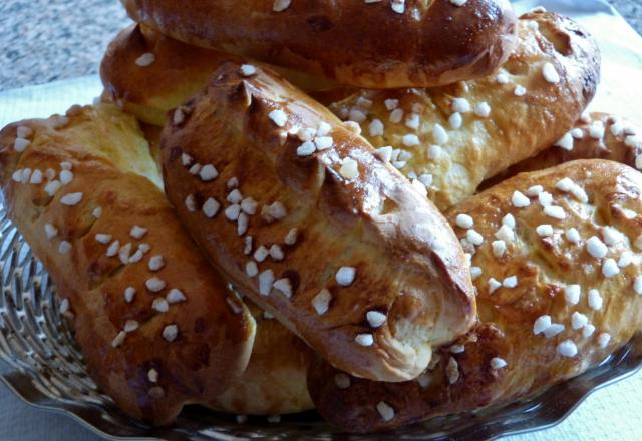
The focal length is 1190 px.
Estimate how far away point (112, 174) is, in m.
0.492
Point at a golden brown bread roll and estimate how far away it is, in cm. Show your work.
Location: (314, 226)
Edge pixels: (188, 102), (440, 343)
Size in pixels = sqrt((440 - 188)**2 + (343 - 102)**2) = 349 px
True size ~ 12.5 cm
Depth = focal length * true size / size in pixels = 1190 * 12.5 / 349 = 42.6 cm
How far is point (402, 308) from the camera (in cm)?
41.3
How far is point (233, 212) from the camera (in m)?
0.441
